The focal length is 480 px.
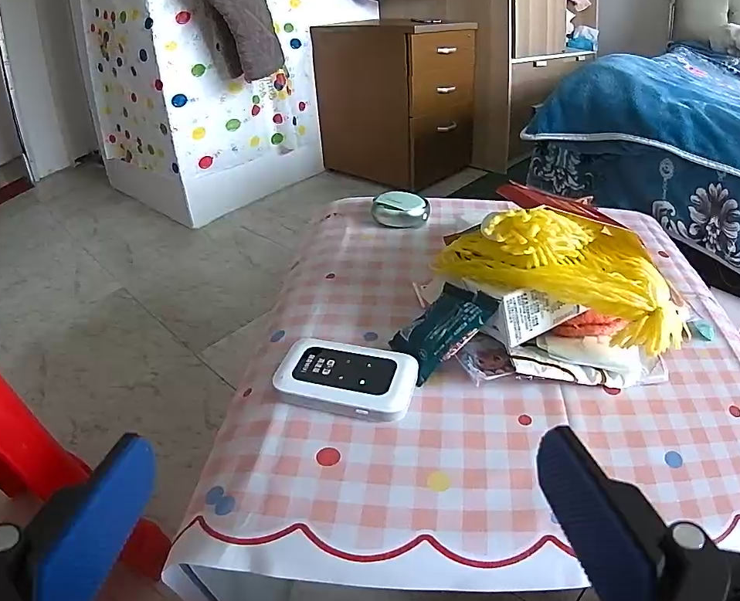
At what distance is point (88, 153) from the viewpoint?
2.545 metres

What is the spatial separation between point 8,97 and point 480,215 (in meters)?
2.908

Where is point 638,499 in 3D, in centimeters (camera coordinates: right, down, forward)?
(5.3, 3.8, 7.6)

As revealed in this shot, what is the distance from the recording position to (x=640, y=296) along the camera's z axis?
0.917 ft

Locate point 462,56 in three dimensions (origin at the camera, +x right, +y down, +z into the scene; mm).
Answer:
(336, -864, 1513)

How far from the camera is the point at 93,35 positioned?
4.621 feet

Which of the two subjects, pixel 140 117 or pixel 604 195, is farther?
pixel 140 117

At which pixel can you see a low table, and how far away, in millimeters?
[471,480], 270 millimeters

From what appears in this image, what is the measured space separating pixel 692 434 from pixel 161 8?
1.518 meters

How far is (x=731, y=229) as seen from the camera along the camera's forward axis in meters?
0.564

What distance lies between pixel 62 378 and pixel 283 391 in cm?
93.7

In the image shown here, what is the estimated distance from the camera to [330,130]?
1.734 metres

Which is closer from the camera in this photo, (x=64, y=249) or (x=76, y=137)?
(x=64, y=249)

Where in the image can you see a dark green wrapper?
(442,327)

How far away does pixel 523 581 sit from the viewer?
214 mm

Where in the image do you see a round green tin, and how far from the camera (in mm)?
(399, 209), 533 mm

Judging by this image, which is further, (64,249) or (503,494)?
(64,249)

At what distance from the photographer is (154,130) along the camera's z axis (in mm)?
1396

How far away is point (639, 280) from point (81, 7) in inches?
82.23

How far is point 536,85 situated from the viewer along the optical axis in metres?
1.725
